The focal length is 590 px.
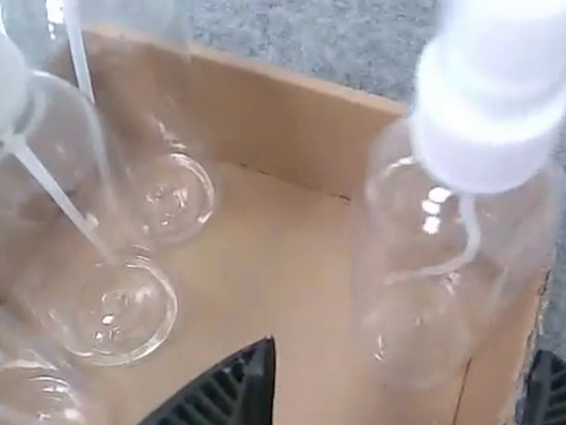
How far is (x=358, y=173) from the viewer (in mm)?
200

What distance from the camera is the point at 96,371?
0.189 metres

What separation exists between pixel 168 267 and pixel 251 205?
3.7 cm

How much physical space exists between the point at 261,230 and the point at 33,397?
0.089m

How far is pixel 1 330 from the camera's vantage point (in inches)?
7.75

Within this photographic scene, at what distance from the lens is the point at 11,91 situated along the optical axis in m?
0.110

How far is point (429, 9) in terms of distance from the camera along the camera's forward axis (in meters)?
0.274

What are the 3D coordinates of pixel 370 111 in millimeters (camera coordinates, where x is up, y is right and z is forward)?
(30, 26, 175)

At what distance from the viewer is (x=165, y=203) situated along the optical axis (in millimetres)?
220

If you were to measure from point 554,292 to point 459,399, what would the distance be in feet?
0.176

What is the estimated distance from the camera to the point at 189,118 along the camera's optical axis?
0.695ft

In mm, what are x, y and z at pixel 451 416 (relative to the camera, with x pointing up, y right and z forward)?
(-63, 52, 177)

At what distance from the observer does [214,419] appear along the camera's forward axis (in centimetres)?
10.1

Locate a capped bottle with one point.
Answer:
(455, 247)

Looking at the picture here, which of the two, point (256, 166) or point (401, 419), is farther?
point (256, 166)

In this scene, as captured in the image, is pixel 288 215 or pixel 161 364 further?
pixel 288 215

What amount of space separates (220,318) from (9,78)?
10.8cm

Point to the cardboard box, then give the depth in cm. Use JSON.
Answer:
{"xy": [298, 114], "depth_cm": 18.8}
